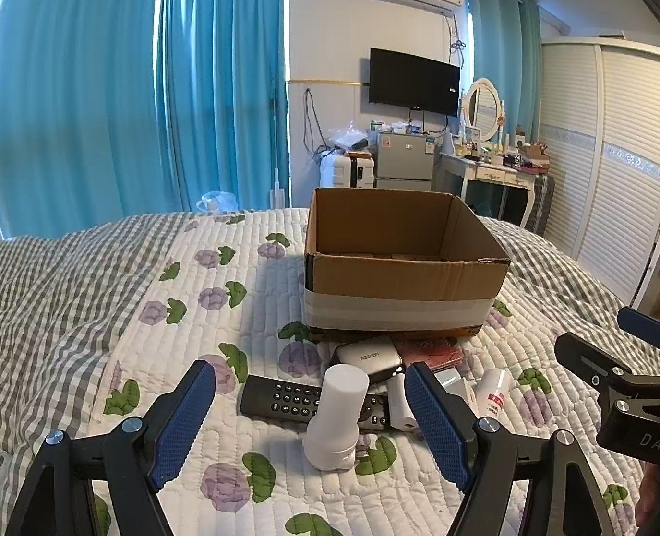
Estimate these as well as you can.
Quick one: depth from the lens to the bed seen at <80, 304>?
~318mm
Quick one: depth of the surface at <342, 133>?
~1791mm
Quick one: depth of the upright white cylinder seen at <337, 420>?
~204mm
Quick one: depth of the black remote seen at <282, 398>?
~269mm
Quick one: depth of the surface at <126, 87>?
~1093mm
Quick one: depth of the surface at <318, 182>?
~2164mm
